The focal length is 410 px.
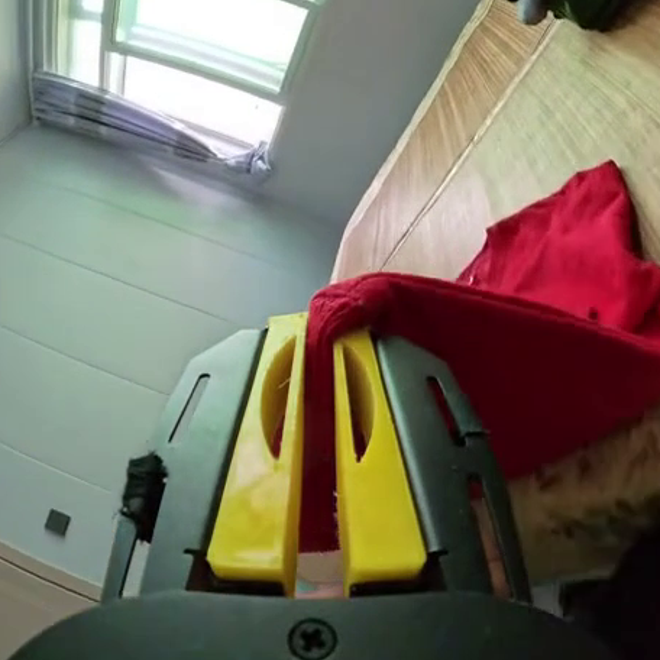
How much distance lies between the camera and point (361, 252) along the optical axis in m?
1.849

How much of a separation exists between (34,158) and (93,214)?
982 millimetres

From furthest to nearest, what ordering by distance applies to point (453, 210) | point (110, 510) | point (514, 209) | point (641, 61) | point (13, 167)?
point (13, 167)
point (110, 510)
point (453, 210)
point (514, 209)
point (641, 61)

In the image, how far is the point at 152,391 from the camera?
7.447 feet

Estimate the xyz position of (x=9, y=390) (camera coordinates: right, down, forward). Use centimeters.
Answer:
(-190.0, 34.7, 193.6)

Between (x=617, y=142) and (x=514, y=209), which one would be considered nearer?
(x=617, y=142)

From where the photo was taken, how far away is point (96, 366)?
7.255 feet

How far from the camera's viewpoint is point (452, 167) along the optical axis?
111.3 centimetres

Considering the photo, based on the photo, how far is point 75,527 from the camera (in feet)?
5.741

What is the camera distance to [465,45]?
139.4 centimetres

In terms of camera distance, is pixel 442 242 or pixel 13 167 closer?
pixel 442 242

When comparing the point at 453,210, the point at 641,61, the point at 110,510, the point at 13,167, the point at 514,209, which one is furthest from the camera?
the point at 13,167

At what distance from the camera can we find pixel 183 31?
8.179 feet

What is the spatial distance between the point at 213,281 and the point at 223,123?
4.609ft

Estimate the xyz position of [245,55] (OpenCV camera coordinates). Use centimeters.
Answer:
(-63.1, -205.9, 260.8)

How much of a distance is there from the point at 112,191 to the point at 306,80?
5.723 ft

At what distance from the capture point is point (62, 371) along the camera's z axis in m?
2.118

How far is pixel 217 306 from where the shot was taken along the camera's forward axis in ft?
8.876

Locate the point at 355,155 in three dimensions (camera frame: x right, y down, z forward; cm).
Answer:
(19.3, -132.7, 291.7)

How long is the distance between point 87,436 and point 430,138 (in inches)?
90.01

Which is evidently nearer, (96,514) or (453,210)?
(453,210)

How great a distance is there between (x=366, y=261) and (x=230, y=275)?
4.875ft

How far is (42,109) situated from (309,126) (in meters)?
2.621
